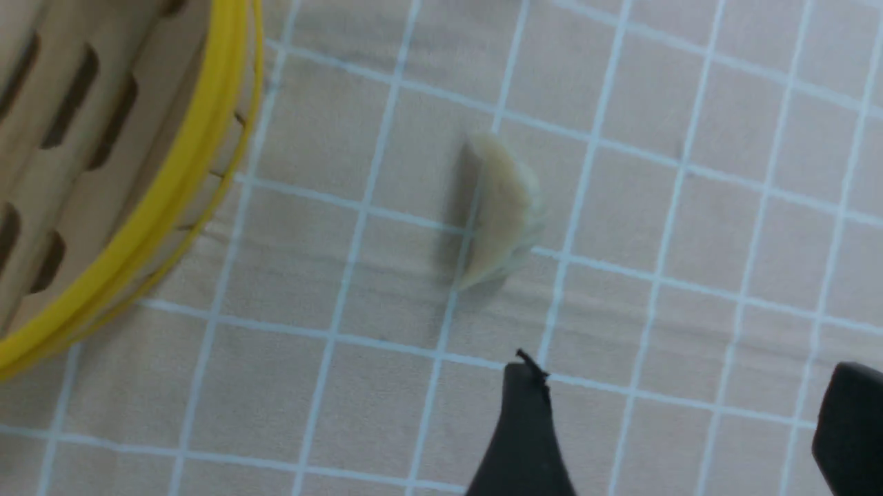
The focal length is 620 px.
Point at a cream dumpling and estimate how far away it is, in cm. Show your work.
Location: (500, 210)
Edges: (500, 277), (510, 150)
Size in pixels = √((510 − 500)² + (277 − 150)²) = 127 px
Actual size ≈ 5.0 cm
Depth = focal length × actual size ÷ size in pixels = 620 × 5.0 ÷ 127 = 24.4 cm
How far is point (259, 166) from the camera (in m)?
0.22
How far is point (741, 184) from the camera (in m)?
0.27
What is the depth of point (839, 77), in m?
0.28
